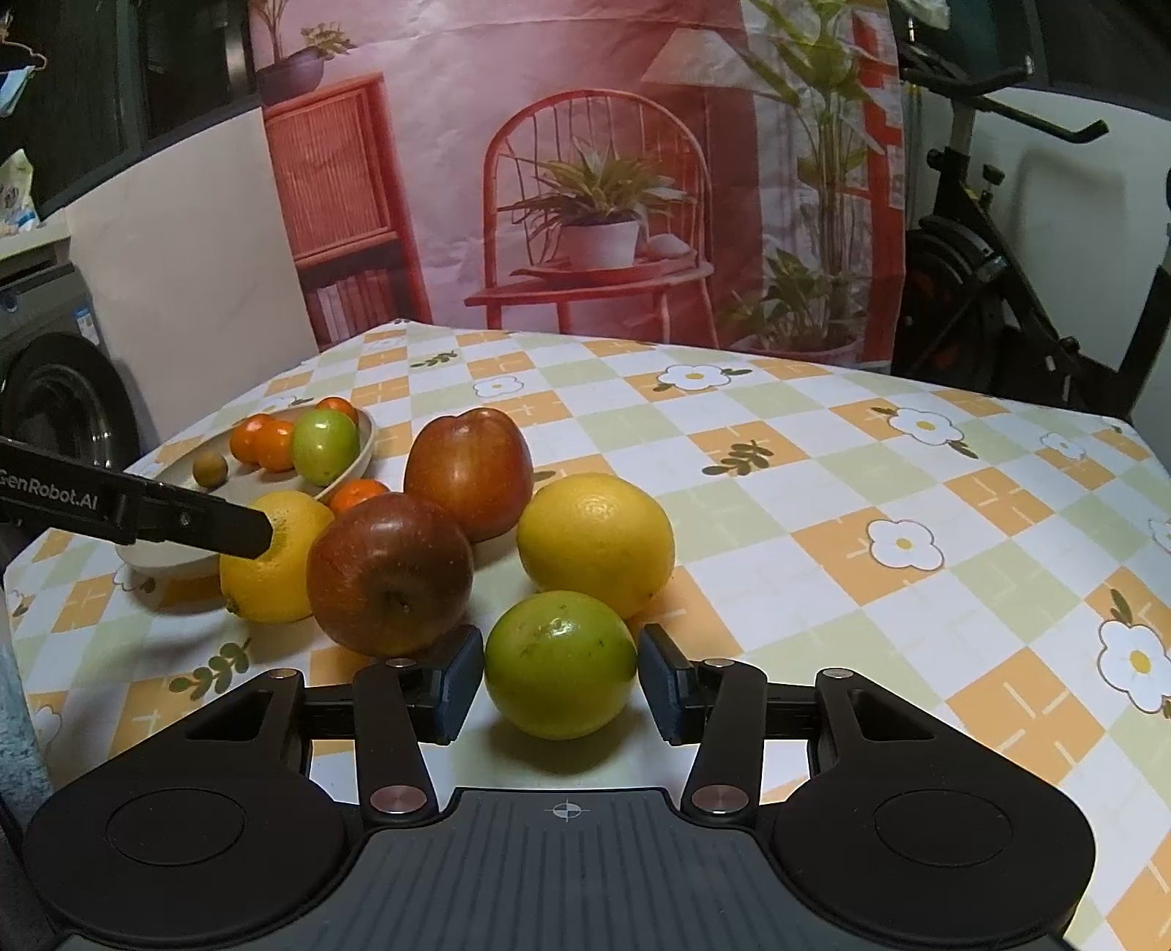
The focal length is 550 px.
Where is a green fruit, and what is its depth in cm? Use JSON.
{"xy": [558, 655], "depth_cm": 13.2}
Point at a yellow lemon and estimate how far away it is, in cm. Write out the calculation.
Location: (591, 532)
Edge pixels: (523, 512), (672, 567)
Size in the image = √((672 − 523)² + (567 − 512)²) = 159 px
Actual size ≈ 5.9 cm
Distance = focal length × actual size ÷ size in the image = 550 × 5.9 ÷ 159 = 20.4 cm
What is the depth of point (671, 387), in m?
0.39
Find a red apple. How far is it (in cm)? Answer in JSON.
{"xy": [388, 579], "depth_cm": 18.0}
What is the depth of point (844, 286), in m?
0.99
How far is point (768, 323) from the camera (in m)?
1.02
